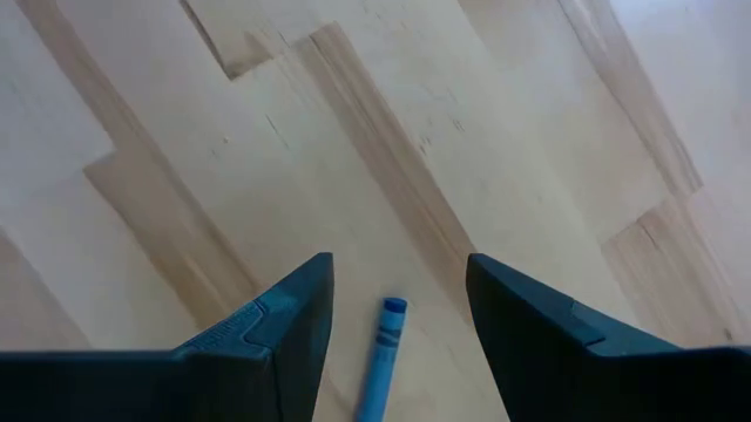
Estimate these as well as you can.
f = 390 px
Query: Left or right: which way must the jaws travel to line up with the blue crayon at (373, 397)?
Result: Left.
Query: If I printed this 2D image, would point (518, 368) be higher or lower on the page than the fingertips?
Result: Lower.
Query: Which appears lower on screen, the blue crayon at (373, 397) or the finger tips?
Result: The blue crayon at (373, 397).
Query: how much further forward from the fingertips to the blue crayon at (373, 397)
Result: ~0.011 m.
